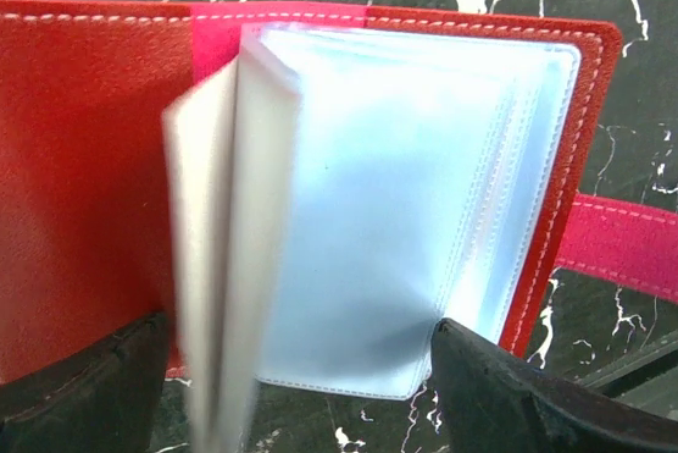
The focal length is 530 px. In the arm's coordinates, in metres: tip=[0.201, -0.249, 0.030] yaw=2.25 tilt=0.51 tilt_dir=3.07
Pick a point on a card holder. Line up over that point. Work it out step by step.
Card holder: pixel (43, 176)
Spot straight below the gripper: (296, 327)
Error right in the picture ≈ -0.055 m
Error up in the picture ≈ 0.050 m
Picture right, in the arm's axes = (cos(yaw), sin(yaw)) = (cos(2.25), sin(2.25)) = (-0.628, 0.778)
Picture up, in the arm's axes = (-sin(yaw), cos(yaw)) = (-0.778, -0.628)
Move = error right × picture right + error up × picture up = -0.055 × (-0.628, 0.778) + 0.050 × (-0.778, -0.628) = (-0.004, -0.074) m
Target = tip + move = (0.201, -0.249) + (-0.004, -0.074) = (0.197, -0.323) m
Length of the move = √((-0.004)² + (-0.074)²) = 0.074 m
Already lined up (within 0.02 m)? 0.074 ≥ 0.02, so no
